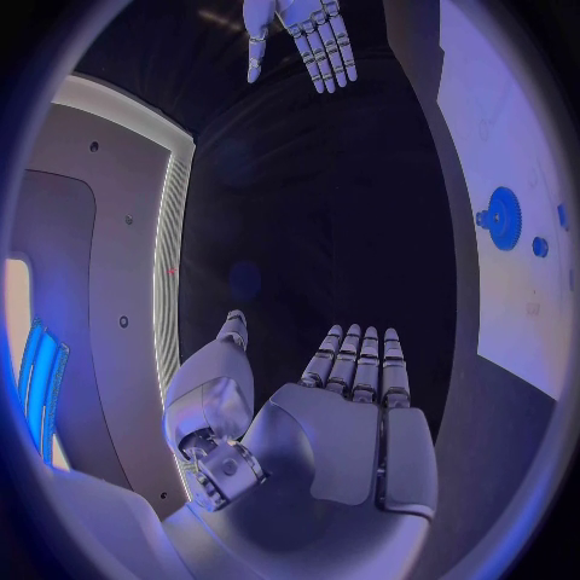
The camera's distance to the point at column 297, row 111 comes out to 0.65 m.
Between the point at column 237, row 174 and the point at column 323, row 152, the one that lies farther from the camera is the point at column 237, row 174.
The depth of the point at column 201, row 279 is 0.92 m.
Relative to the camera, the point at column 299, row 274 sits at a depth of 0.65 m.
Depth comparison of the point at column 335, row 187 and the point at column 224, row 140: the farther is the point at column 224, row 140.
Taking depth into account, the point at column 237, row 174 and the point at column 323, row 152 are 0.49 m apart.
